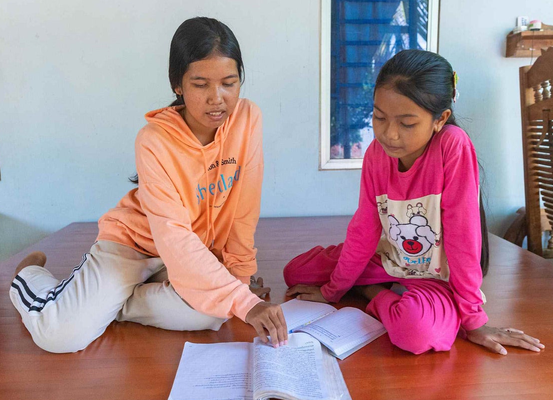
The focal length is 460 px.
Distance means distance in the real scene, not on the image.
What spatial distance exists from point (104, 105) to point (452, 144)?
1.79 metres

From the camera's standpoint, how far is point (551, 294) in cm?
155

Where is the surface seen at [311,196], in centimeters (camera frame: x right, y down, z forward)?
(19, -2, 253)

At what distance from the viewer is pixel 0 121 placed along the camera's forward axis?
7.57 feet

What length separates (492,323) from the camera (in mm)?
1350

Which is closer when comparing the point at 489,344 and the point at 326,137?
the point at 489,344

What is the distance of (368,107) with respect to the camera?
2435mm

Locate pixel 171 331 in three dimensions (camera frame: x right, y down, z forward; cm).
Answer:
(-31, 39, 137)

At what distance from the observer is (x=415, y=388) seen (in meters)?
1.04

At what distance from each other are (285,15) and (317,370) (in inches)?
71.3

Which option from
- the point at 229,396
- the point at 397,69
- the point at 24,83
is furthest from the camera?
the point at 24,83

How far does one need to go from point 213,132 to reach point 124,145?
1.13m

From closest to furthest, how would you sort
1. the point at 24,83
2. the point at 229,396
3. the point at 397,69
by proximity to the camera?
the point at 229,396, the point at 397,69, the point at 24,83

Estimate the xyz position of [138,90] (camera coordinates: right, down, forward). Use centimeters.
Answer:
(-70, -55, 234)

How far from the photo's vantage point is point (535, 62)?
208 cm

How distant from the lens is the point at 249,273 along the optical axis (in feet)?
5.12

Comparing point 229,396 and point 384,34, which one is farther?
point 384,34

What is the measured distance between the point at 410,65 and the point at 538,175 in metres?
1.44

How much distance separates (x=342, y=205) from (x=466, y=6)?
1204mm

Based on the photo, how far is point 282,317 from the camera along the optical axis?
114cm

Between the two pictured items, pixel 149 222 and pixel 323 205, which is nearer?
pixel 149 222

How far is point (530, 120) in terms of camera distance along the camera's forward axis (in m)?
2.19

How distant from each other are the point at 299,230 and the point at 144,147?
3.83 ft
